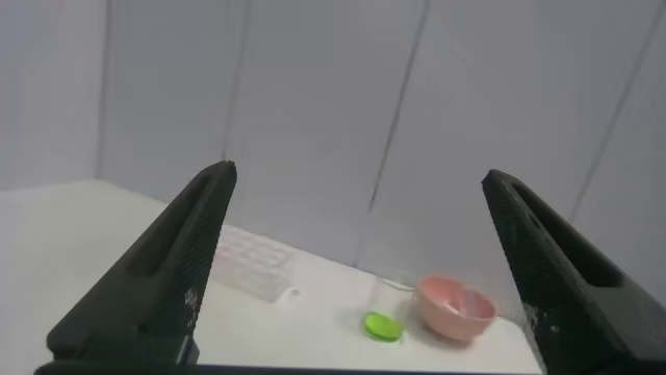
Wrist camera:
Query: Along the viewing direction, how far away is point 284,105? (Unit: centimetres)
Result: 79.5 cm
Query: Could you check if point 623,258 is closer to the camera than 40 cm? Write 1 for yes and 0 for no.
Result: 0
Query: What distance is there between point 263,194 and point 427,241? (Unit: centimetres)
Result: 41.2 cm
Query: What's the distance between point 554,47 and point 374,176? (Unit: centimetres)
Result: 42.6 cm
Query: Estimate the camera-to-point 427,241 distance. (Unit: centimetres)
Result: 77.1 cm
